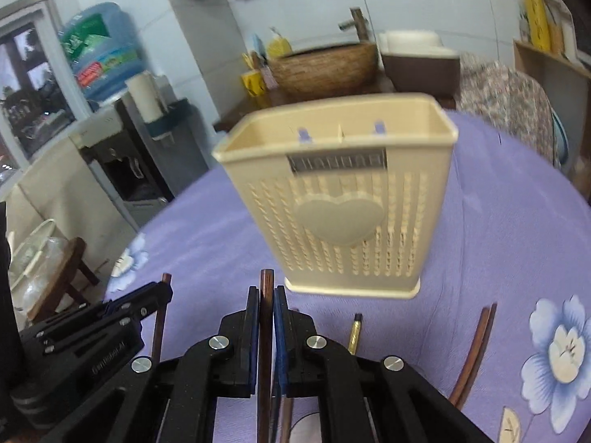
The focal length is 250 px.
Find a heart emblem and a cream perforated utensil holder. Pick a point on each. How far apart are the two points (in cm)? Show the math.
Heart emblem: at (347, 220), depth ≈ 15.1 cm
Cream perforated utensil holder: at (341, 183), depth ≈ 13.3 cm
Offset in the image plane ≈ 2.2 cm
Depth offset = 15.1 - 13.3 = 1.8 cm
Distance = √(offset in the image plane² + depth offset²) = √(2.2² + 1.8²) = 2.8 cm
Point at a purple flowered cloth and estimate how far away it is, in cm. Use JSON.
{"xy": [218, 249], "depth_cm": 32.4}
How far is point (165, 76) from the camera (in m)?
0.786
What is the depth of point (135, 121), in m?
0.698
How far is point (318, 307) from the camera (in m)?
0.224
